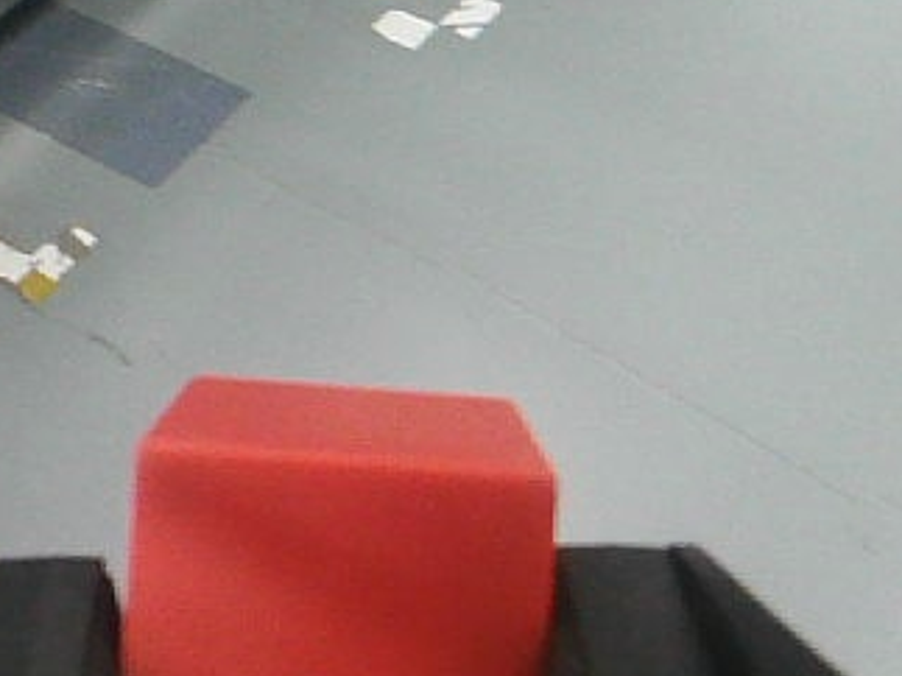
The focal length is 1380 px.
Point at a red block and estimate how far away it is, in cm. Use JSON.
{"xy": [342, 655], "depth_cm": 10.2}
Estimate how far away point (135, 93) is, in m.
1.67
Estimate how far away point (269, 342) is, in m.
1.30
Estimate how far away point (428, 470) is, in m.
0.11
